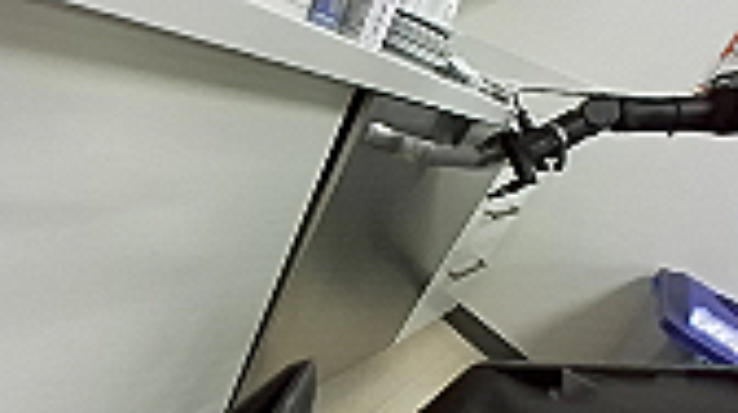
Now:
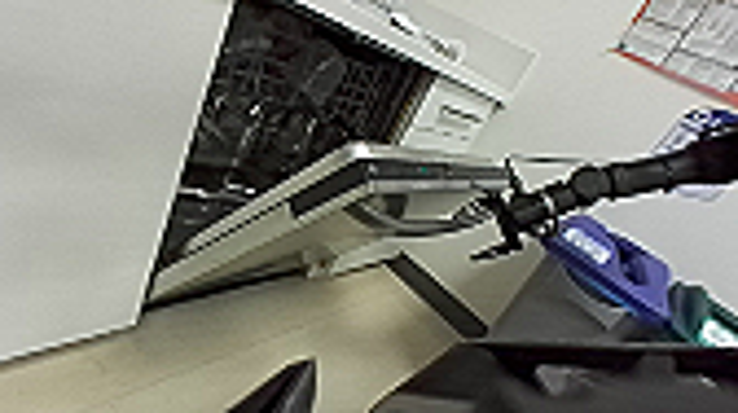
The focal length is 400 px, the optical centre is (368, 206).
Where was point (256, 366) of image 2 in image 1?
hidden
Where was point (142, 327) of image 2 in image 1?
hidden
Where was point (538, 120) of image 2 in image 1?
hidden
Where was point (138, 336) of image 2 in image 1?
hidden
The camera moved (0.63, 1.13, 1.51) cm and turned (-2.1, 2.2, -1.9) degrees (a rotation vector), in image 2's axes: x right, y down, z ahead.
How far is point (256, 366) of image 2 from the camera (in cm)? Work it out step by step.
Match in image 1: hidden, so can't triangulate
Depth by eye ≈ 109.7 cm
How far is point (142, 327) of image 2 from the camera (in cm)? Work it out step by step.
Match in image 1: hidden, so can't triangulate
Depth by eye ≈ 104.4 cm
